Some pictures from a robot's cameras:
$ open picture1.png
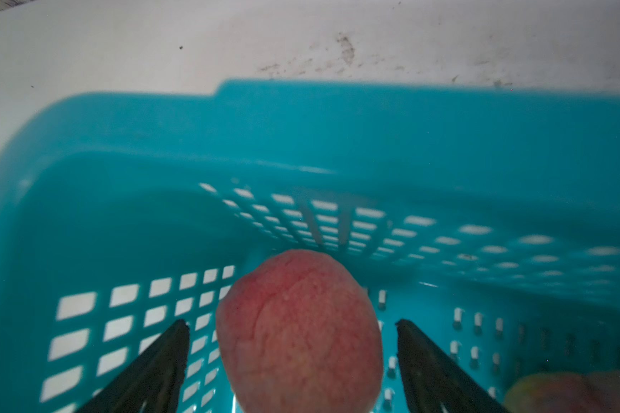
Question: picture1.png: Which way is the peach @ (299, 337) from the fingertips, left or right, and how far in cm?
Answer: right by 0.3

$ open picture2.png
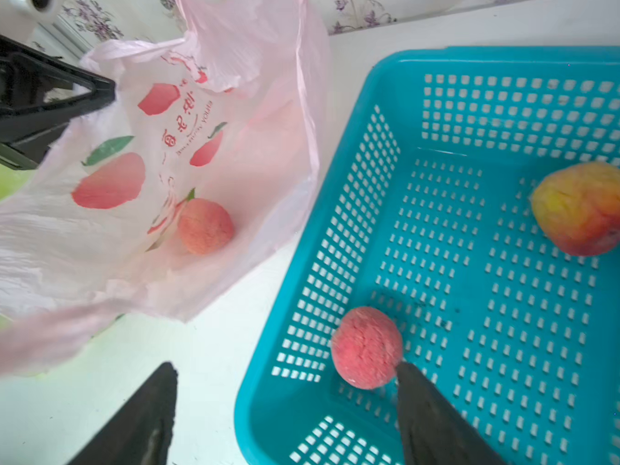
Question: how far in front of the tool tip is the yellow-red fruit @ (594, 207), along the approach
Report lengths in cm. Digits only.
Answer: 14.3

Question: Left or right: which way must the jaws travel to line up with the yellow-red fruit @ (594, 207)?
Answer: right

